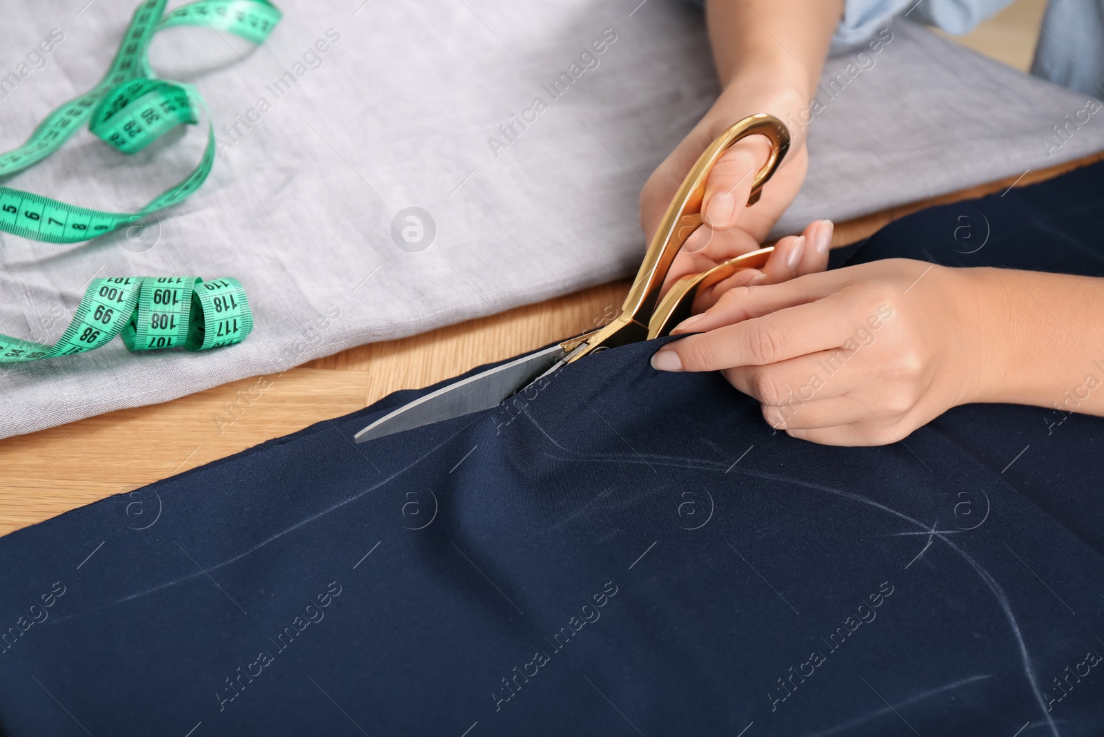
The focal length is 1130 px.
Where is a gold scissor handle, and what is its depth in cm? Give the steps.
Position in the image: (680, 232)
Edge pixels: (574, 360), (769, 115)
Span in pixels = √((769 - 574)² + (360 - 115)²) = 313 px
Physical span ≈ 13.5 cm
Depth = focal length × physical span / span in pixels = 1130 × 13.5 / 313 = 48.7 cm
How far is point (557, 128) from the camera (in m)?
0.650
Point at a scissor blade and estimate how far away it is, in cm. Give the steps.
Position in the image: (466, 394)
Edge pixels: (353, 438), (566, 355)
Span in pixels = √((566 - 353)² + (438 - 355)²) = 229 px
Physical span ≈ 9.2 cm
Depth = focal length × physical span / span in pixels = 1130 × 9.2 / 229 = 45.4 cm
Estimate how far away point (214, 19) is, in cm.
68.0
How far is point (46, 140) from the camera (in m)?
0.592
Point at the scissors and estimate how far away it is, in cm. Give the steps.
Position in the image: (635, 309)
Edge pixels: (357, 441), (787, 149)
Span in pixels = √((787 - 357)² + (441 - 149)²) = 520 px
Physical span ≈ 22.4 cm
Depth = focal length × physical span / span in pixels = 1130 × 22.4 / 520 = 48.7 cm
